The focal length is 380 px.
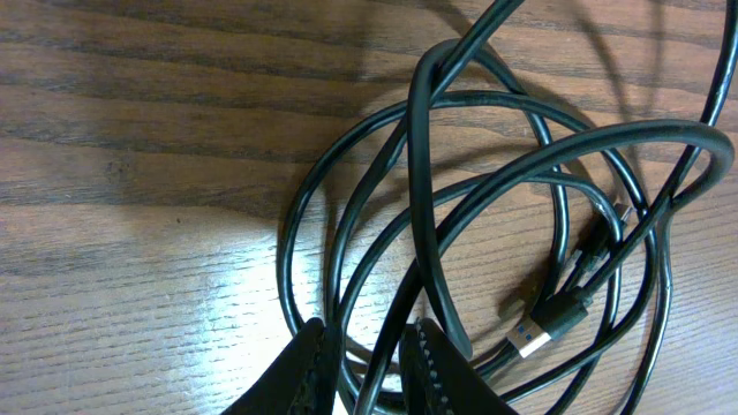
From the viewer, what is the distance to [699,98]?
15.8 centimetres

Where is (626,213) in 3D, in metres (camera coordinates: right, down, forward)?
(0.110, 0.002, 0.159)

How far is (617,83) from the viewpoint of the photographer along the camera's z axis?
0.142 metres

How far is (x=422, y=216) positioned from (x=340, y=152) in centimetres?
3.9

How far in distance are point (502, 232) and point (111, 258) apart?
13.1 centimetres

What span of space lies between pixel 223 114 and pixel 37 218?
0.180ft

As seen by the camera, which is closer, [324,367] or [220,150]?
[324,367]

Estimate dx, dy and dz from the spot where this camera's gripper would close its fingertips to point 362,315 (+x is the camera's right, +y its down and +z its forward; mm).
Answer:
(-2, 5, 42)

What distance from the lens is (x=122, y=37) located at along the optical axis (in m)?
0.092

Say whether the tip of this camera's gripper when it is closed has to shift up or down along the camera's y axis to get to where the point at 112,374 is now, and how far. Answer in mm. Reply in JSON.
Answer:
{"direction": "down", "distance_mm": 18}

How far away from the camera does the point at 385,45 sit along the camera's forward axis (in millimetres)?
112

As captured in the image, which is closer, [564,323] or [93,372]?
[93,372]

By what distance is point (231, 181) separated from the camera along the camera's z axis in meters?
0.109

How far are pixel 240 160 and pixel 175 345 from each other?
63mm

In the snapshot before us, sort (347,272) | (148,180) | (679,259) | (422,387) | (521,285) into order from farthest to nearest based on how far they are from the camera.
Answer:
1. (679,259)
2. (521,285)
3. (347,272)
4. (148,180)
5. (422,387)

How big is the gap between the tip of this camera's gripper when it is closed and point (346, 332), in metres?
0.044

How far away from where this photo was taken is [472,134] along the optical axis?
0.424 feet

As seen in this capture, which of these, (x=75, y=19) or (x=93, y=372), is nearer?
(x=75, y=19)

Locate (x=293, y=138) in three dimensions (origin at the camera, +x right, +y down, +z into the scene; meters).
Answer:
(-0.023, -0.021, 0.111)

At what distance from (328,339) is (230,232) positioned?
4.7 cm

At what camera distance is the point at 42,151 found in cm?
9.3

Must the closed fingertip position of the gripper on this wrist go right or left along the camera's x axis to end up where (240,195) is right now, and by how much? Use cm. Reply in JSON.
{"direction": "left", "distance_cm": 3.8}

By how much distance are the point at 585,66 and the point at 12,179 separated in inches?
7.06

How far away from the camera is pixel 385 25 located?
11.0 cm

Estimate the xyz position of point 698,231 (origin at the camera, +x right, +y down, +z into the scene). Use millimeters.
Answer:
(162, 11, 184)

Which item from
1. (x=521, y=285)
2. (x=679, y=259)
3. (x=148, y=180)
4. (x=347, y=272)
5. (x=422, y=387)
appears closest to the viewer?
(x=422, y=387)

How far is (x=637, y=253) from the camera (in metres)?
0.173
